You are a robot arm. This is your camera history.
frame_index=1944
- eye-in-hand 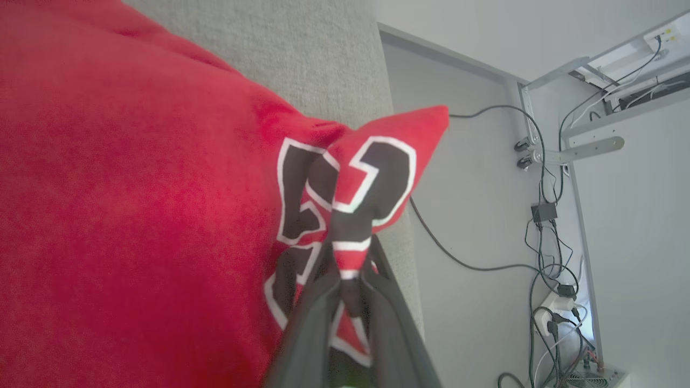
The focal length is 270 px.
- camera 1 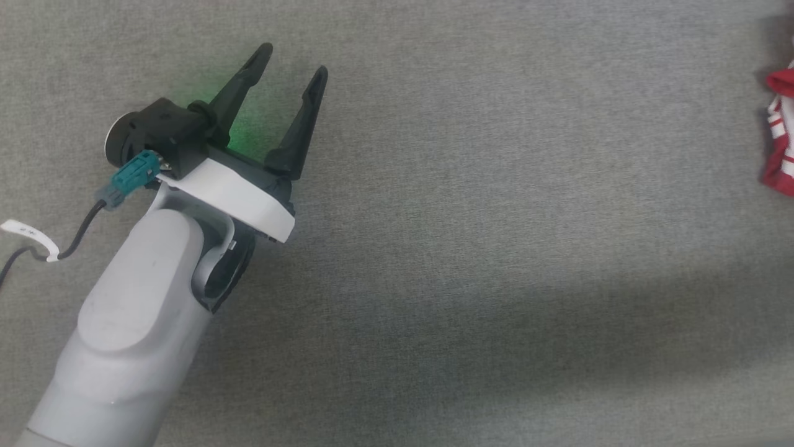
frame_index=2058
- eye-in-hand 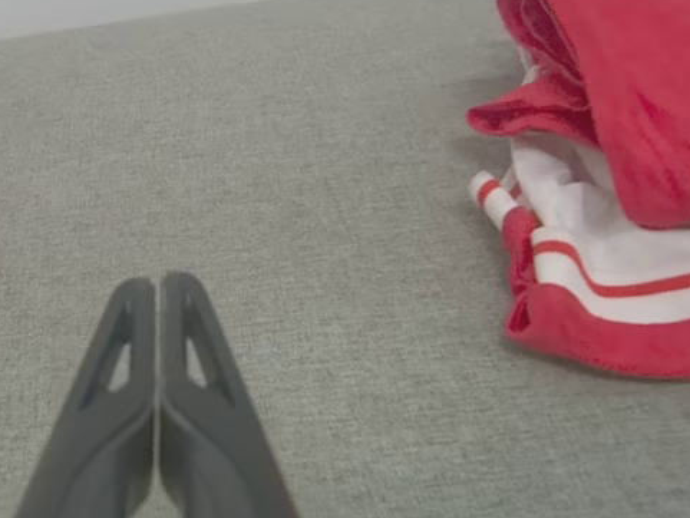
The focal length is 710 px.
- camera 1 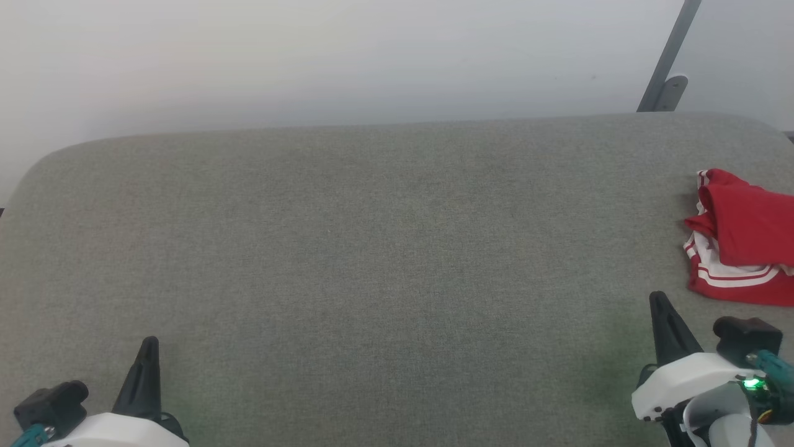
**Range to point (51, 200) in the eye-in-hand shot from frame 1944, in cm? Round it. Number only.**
10

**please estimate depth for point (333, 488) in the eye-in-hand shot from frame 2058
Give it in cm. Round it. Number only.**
19

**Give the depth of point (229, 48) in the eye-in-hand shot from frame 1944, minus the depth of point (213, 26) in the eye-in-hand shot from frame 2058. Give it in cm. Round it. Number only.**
-20

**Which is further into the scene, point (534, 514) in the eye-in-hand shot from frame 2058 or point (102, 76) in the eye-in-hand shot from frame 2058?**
point (102, 76) in the eye-in-hand shot from frame 2058

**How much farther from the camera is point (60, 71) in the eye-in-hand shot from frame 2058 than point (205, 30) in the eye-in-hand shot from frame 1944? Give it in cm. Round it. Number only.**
17

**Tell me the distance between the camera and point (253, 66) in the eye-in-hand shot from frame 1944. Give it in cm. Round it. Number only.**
18

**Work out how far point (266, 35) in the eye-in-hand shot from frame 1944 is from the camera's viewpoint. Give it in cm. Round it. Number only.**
19

